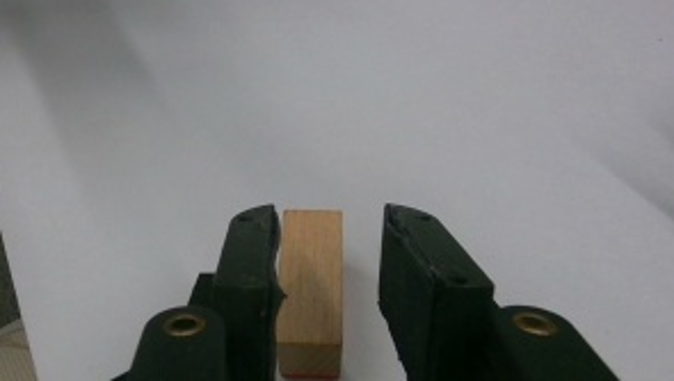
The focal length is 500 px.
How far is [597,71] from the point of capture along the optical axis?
20.6 cm

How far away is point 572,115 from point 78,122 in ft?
0.589

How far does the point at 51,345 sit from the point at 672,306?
16.7 centimetres

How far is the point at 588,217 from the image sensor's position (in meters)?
0.159

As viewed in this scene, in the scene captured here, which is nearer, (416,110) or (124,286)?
(124,286)

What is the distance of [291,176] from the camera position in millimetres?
164

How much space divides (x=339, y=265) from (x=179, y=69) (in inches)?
5.23

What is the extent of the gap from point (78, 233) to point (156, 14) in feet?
0.389

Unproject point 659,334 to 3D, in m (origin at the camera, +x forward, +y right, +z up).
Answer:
(0.136, 0.084, -0.038)

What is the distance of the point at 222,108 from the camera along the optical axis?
0.183m

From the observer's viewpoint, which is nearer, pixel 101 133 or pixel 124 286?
pixel 124 286

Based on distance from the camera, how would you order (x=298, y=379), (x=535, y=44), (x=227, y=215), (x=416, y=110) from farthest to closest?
(x=535, y=44) → (x=416, y=110) → (x=227, y=215) → (x=298, y=379)

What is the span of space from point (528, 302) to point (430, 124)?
0.072 metres

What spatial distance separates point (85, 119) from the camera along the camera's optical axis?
176mm

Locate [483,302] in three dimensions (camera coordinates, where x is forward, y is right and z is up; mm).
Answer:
(69, 20, -15)

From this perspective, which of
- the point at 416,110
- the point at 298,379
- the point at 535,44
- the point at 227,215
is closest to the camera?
the point at 298,379

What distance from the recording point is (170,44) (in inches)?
8.11

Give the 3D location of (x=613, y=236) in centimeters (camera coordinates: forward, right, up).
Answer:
(15.6, 8.2, -1.4)

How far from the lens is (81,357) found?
12.1cm

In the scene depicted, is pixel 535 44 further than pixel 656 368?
Yes

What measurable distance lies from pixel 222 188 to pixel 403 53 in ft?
0.318

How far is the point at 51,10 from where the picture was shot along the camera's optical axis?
0.220m

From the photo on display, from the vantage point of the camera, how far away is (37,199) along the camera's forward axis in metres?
0.153
